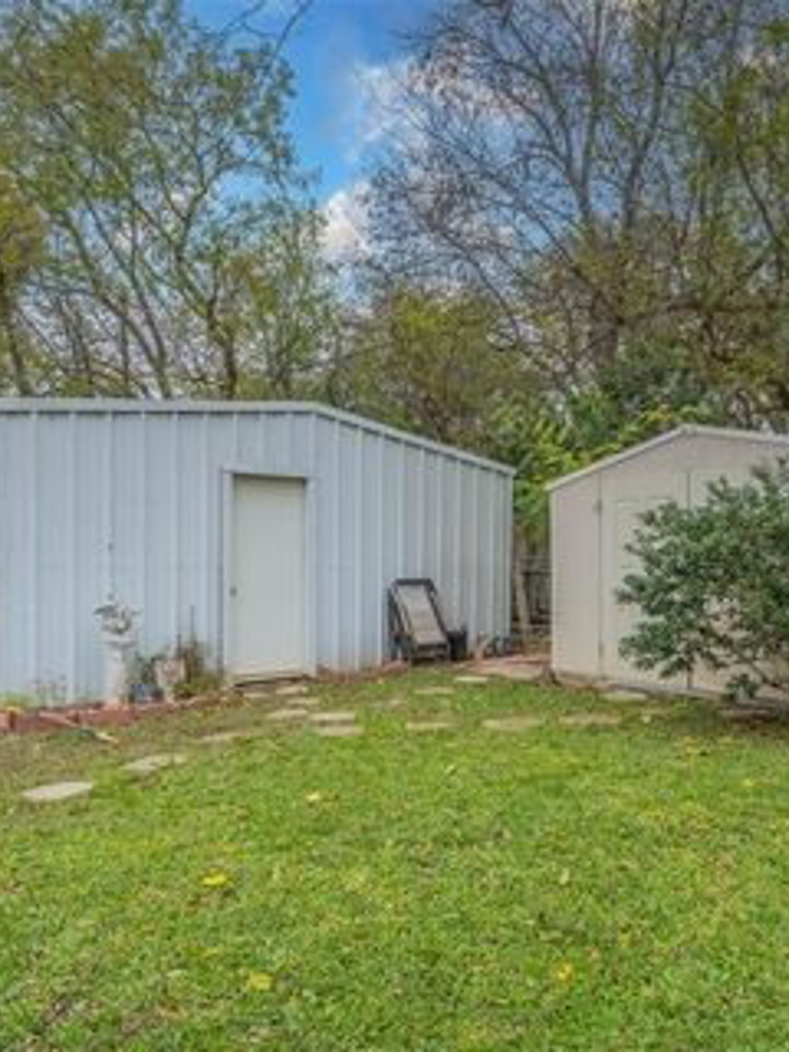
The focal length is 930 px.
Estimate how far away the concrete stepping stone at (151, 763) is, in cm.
506.8
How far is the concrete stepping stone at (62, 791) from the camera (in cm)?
453.7
